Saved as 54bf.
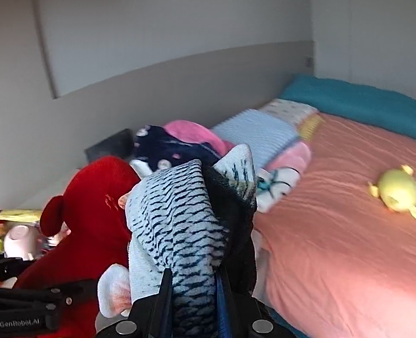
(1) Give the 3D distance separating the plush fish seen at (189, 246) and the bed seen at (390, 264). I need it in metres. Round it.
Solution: About 0.81 m
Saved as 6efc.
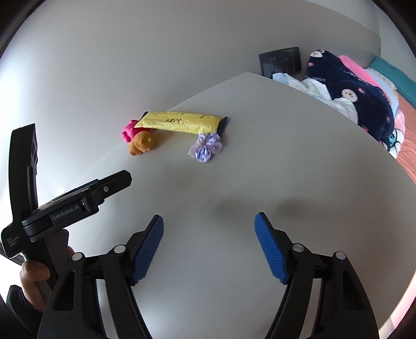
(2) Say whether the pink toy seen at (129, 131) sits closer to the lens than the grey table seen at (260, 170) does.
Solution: No
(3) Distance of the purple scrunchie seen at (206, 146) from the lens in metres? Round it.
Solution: About 0.19 m
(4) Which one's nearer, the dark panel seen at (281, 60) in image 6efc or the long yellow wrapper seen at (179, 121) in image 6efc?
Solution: The long yellow wrapper
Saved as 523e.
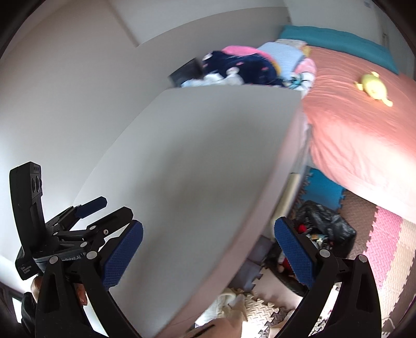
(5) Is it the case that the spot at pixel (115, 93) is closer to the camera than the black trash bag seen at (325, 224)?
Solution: Yes
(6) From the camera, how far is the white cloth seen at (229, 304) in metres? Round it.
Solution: About 0.64 m
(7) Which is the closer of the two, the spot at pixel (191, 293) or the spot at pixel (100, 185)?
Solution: The spot at pixel (191, 293)
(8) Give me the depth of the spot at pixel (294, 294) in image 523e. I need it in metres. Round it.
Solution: About 0.57 m
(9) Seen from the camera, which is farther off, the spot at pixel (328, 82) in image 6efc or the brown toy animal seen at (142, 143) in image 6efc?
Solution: The spot at pixel (328, 82) in image 6efc
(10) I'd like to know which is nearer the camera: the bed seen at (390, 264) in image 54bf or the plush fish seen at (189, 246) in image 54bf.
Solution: The plush fish
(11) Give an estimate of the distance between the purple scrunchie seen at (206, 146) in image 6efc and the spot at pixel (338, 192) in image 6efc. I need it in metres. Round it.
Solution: About 0.16 m
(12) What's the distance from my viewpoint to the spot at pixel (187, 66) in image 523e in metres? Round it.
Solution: About 0.57 m
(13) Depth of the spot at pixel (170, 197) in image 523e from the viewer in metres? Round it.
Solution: About 0.24 m
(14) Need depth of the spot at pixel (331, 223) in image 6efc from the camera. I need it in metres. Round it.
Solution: About 0.11 m
